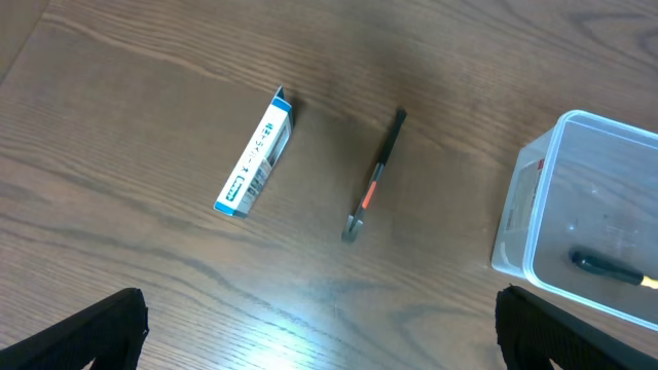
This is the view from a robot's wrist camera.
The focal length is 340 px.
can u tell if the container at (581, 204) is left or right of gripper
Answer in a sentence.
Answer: The answer is right.
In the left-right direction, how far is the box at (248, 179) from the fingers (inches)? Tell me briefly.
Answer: Just about 3.4 inches to the left.
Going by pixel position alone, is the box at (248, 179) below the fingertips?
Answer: No.
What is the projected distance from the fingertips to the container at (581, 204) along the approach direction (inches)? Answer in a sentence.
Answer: The container at (581, 204) is 11.5 inches ahead.
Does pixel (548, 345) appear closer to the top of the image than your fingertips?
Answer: No.
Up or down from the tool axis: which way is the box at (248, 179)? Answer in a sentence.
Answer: Move the gripper down.
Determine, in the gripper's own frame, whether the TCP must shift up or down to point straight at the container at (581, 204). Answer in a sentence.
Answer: Go down.
